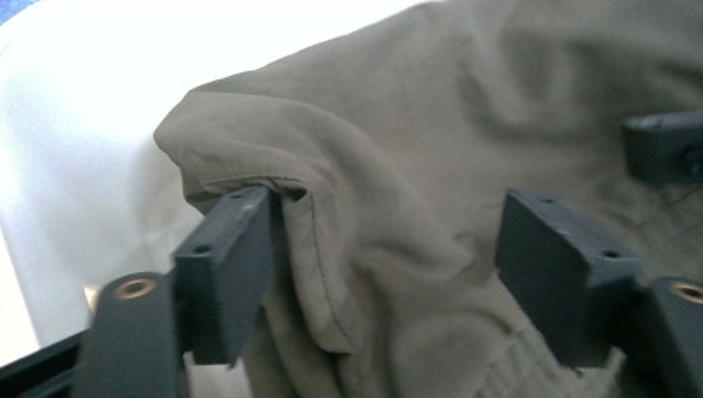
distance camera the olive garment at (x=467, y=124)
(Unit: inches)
6.9 inches or so.

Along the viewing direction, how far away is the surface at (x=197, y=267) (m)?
Around 0.067 meters.

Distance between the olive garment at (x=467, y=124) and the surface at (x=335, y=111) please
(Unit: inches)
approx 2.6 inches

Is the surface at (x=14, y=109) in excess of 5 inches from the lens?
Yes.

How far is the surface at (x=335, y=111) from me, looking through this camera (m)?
0.155 meters.

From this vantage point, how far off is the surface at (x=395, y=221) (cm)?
Roughly 13.4 centimeters.

